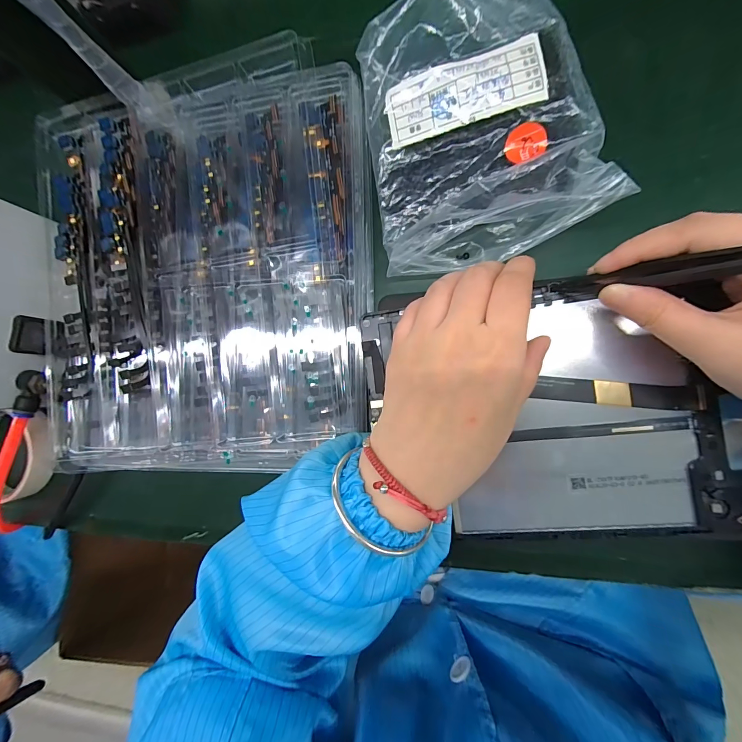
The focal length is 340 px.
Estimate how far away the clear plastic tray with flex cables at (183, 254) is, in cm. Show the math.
Edge pixels: (281, 32), (278, 472)
Physical size ~ 31.1 cm
Size in the image = sqrt((281 - 278)**2 + (472 - 32)**2) = 440 px
Depth = focal length * physical size / size in the image = 340 * 31.1 / 440 = 24.0 cm
